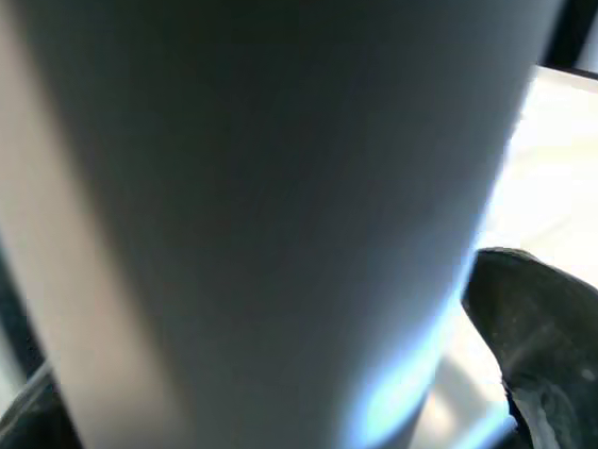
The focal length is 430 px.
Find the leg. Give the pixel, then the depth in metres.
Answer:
(267, 209), 0.051 metres

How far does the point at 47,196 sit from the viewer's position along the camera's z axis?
0.06m

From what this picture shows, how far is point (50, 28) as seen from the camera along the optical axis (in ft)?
0.15

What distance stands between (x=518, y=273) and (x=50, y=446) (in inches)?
3.07

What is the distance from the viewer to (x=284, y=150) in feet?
0.16

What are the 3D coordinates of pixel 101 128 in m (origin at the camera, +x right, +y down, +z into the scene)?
(-0.023, -0.011, 0.050)

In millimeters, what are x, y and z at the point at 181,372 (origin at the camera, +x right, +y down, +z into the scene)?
(-17, 21, 61)

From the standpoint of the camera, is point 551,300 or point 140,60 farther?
point 551,300

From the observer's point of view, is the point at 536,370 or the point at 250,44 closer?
the point at 250,44

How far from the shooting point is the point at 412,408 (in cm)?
7.2

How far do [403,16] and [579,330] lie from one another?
0.165 ft

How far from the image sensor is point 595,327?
0.06 metres

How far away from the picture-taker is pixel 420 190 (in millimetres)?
56

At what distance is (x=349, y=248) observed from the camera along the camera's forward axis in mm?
55

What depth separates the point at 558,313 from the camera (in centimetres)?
6.5
